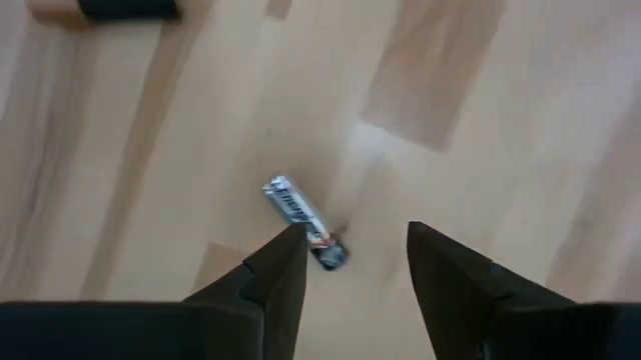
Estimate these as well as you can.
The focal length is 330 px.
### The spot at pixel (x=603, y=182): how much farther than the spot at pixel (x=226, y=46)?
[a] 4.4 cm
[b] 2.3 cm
a

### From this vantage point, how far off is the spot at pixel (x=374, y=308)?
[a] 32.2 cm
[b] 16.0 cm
b

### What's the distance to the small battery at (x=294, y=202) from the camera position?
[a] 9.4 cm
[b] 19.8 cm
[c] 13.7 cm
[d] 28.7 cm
c

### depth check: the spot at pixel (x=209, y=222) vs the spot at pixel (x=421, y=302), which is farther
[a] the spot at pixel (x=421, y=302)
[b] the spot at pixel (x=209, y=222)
b

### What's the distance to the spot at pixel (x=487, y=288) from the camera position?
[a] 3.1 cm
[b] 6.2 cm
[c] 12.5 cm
b

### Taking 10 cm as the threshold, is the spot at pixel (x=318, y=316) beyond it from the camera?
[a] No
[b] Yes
b

